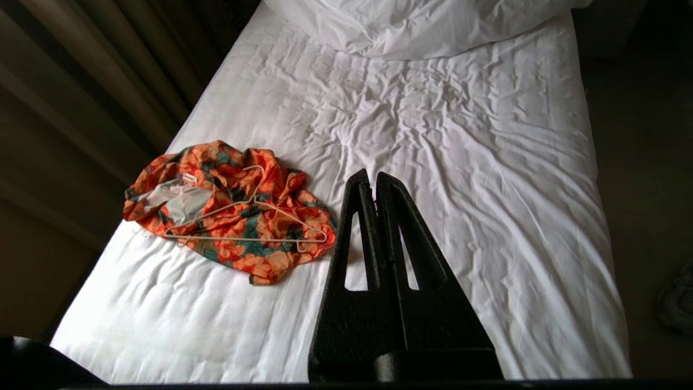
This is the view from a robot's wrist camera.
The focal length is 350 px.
* **deeper of the bed seen at (x=486, y=163) and the point at (x=630, y=205):** The point at (x=630, y=205).
* **further back: the shirt seen at (x=228, y=212) or the point at (x=43, y=182):** The point at (x=43, y=182).
* **farther from camera (the point at (x=523, y=174) vs the point at (x=43, y=124)):** The point at (x=43, y=124).
